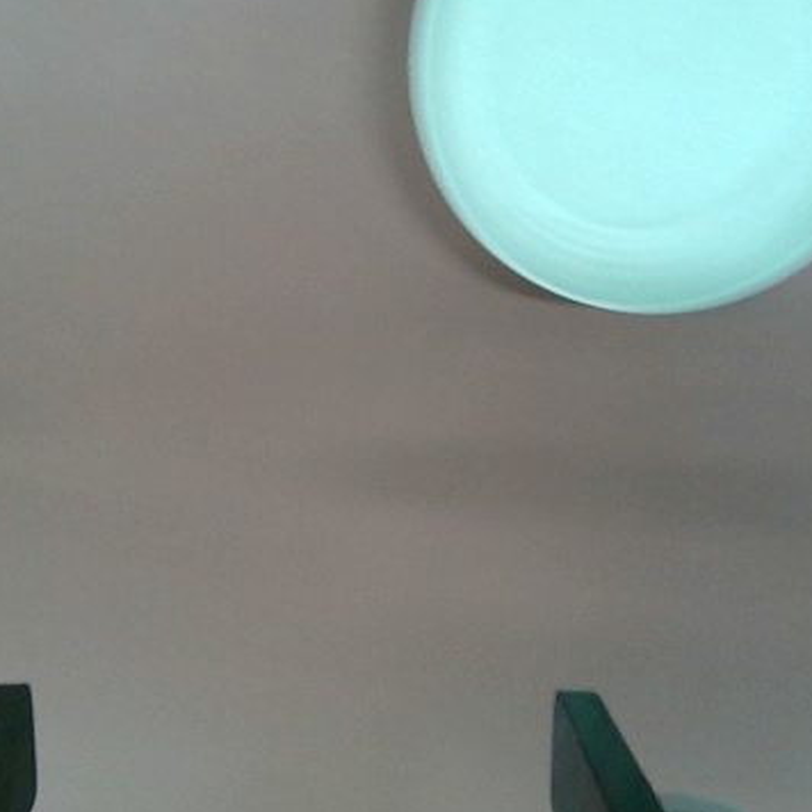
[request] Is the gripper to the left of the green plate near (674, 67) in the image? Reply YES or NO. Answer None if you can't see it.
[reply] YES
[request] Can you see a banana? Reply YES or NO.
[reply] NO
